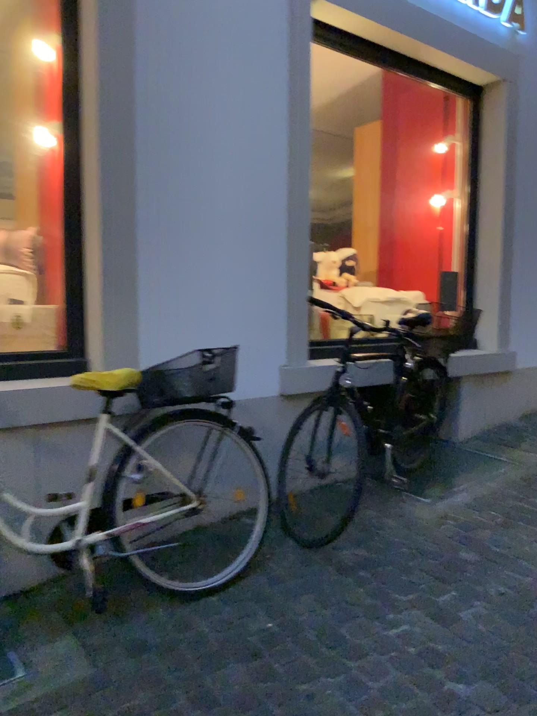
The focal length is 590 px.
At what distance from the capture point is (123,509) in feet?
7.79

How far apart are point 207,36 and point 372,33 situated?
126cm

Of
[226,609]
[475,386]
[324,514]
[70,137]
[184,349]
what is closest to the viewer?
[226,609]

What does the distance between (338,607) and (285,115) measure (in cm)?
230

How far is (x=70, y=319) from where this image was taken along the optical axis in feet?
9.49

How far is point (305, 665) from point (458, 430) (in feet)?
9.07

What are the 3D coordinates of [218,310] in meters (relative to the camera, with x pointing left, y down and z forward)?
(0.24, -0.19, 2.87)

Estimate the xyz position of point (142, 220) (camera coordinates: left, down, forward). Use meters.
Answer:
(0.55, -0.56, 2.59)

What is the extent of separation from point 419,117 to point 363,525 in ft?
11.0

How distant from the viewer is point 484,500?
123 inches

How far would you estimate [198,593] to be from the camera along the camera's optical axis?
2367 millimetres

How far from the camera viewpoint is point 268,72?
2.94 meters

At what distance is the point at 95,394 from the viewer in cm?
248

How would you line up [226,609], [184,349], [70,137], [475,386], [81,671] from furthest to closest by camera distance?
[475,386] → [184,349] → [70,137] → [226,609] → [81,671]

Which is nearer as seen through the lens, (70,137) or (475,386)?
(70,137)

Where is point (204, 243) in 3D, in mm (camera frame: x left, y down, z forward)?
(299, -505, 2803)

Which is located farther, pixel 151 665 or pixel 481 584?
pixel 481 584

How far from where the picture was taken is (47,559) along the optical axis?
2441 millimetres

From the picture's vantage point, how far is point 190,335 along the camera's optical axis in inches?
109

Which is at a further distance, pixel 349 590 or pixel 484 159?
pixel 484 159

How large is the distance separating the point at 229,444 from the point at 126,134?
151 centimetres

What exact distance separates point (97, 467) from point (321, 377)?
50.7 inches

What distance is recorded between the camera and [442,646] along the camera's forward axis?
197cm
